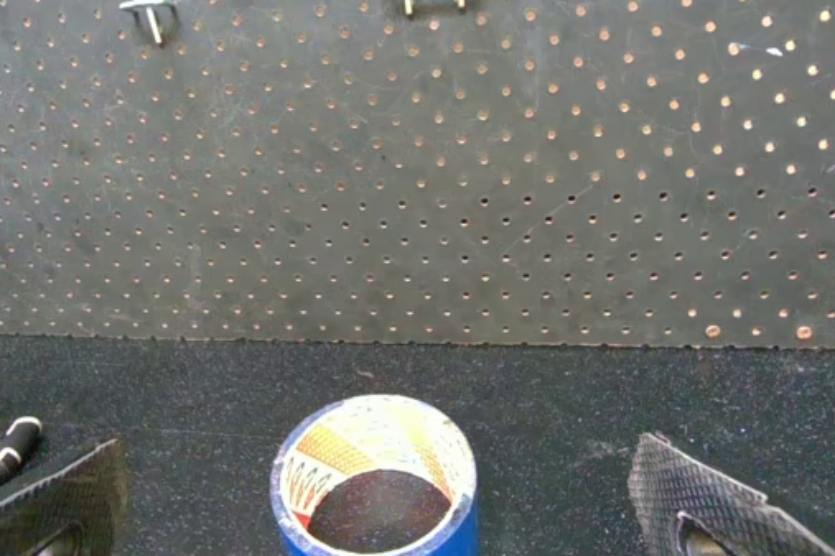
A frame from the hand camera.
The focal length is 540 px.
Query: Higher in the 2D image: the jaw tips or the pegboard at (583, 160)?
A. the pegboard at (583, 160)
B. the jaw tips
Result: A
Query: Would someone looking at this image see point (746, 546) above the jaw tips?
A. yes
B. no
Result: B
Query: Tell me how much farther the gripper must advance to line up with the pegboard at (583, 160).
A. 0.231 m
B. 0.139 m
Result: A
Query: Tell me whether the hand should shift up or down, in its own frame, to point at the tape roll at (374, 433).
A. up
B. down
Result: B
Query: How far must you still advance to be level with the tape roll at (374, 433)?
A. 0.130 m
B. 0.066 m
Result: A
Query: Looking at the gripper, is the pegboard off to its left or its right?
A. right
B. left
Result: A
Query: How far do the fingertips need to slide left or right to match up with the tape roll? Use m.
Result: Left by 0.006 m
